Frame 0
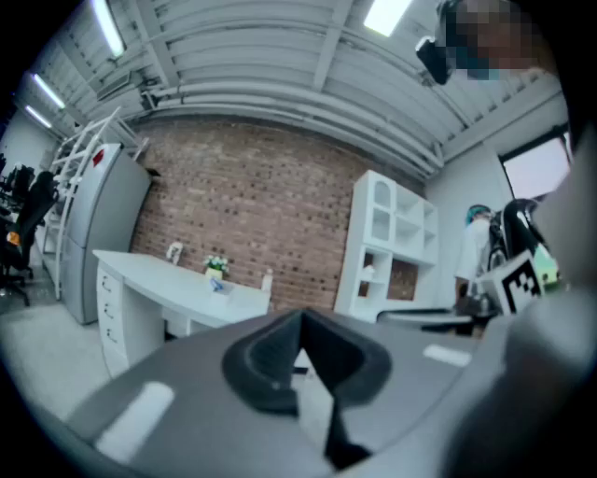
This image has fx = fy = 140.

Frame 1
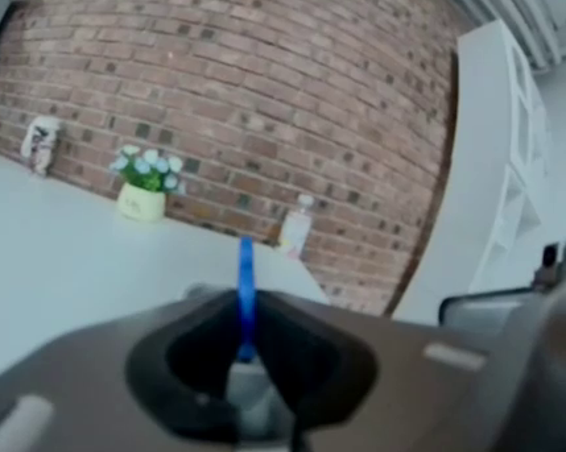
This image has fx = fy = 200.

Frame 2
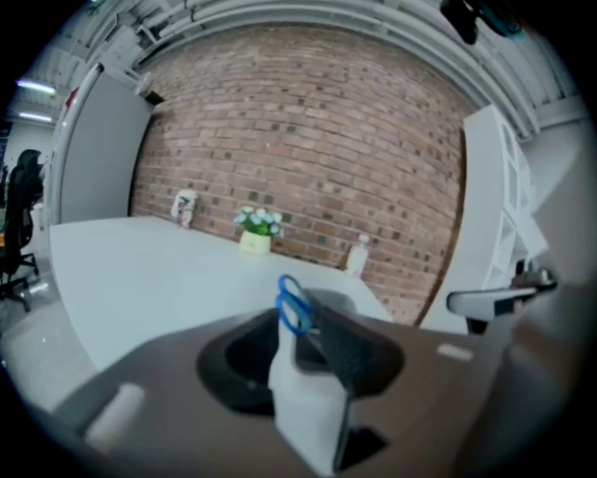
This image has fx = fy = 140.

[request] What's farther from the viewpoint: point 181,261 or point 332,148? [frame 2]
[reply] point 332,148
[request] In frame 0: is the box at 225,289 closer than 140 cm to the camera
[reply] yes
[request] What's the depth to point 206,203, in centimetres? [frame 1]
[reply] 54.7 cm
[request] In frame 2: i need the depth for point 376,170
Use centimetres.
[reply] 56.5 cm
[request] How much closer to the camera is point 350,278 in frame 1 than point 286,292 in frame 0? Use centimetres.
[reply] 35.0 cm
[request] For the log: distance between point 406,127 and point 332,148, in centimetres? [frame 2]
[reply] 46.1 cm
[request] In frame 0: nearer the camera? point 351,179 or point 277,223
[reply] point 277,223
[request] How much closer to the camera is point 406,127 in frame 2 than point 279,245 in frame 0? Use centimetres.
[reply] 65.5 cm
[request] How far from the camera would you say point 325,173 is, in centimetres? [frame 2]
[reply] 57.8 cm
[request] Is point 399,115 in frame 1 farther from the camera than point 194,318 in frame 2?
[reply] yes
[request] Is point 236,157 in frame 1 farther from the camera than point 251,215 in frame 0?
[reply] no
